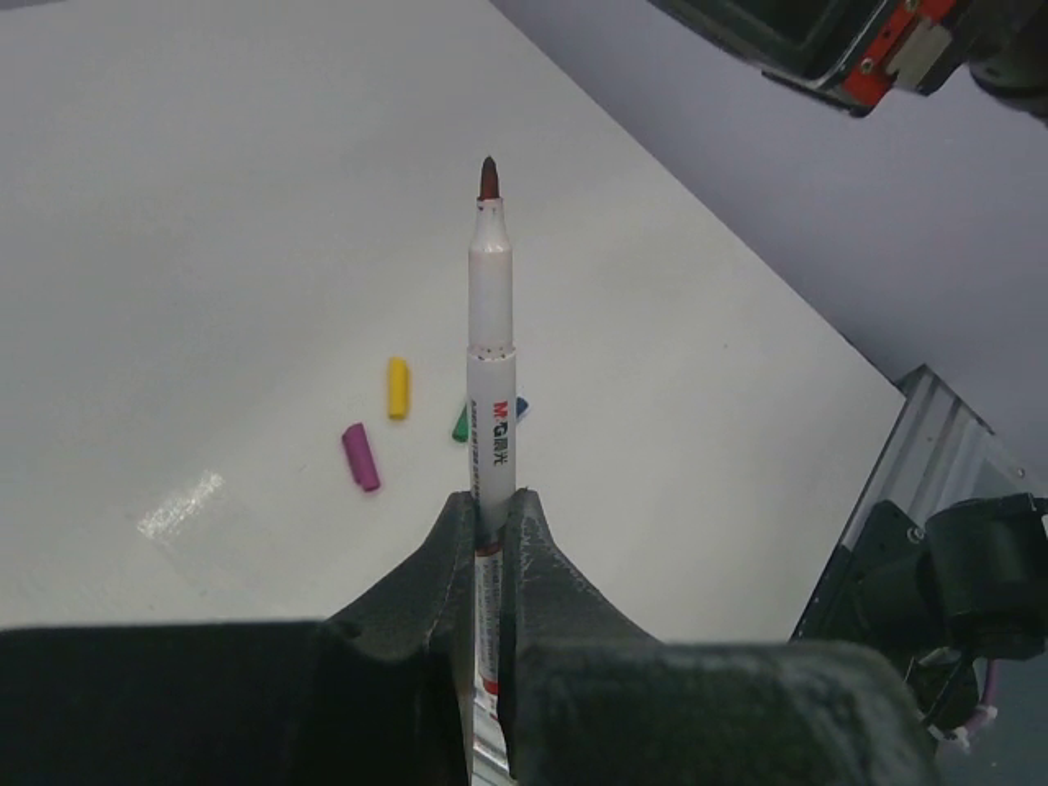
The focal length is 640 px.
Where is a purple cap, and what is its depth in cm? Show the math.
Location: (354, 441)
Endpoints: (350, 426), (370, 490)
Size in the image = √((370 − 350)² + (490 − 426)²) = 67 px
Physical size ≈ 4.2 cm
Distance = focal length × physical size / size in the image = 640 × 4.2 / 67 = 40.1 cm
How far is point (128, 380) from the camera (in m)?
0.358
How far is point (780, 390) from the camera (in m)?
0.568
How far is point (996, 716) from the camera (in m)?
0.490
